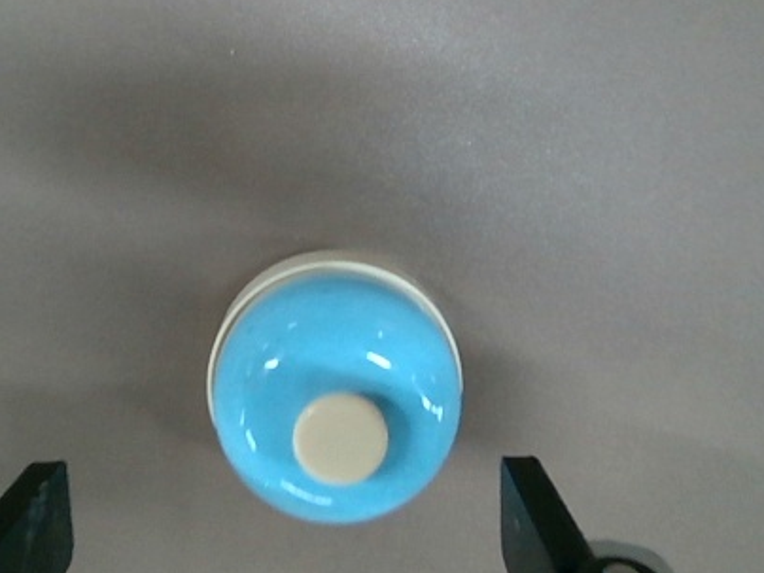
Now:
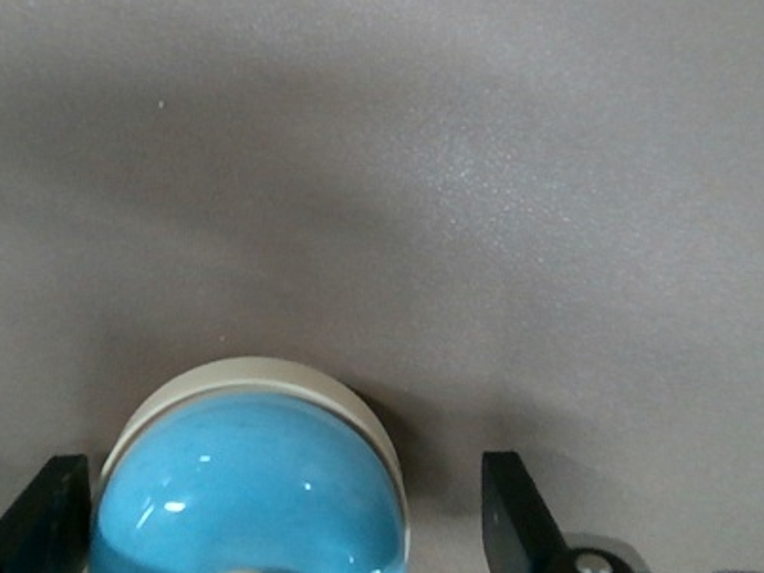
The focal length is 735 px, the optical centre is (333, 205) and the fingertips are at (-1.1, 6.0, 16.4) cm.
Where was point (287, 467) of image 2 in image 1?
[362, 322]
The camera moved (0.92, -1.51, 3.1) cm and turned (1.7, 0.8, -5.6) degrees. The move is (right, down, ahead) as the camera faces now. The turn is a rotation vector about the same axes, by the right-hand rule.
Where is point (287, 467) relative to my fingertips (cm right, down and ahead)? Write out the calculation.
Same point in image 1: (362, 322)
Lens distortion: small
Corrected for the turn = (362, 322) rotated by (-1.7, -0.8, 5.6) degrees = (339, 346)
Shift in y = 346 - 467 = -121 px
Pixels from centre = 346 - 205 = 141 px
Depth = (focal length * move down - pixels from centre * move ahead) / shift = (735 * (-1.51) - 141 * 3.1) / (-121) = (-1109.85 - 437.1) / (-121) = -1546.95 / (-121) = 12.8 cm
Right of the camera = (x - centre x) * depth / focal length = (287 - 333) * 12.8 / 735 = -0.8 cm
Down from the camera = (y - centre y) * depth / focal length = (467 - 205) * 12.8 / 735 = 4.6 cm
From the fingertips = (right, down, depth) - fingertips = (-0.8, 4.6, 12.8) - (-1.1, 6.0, 16.4) = (0.3, -1.4, -3.6) cm
Would closing now pinch that exact spot? maybe
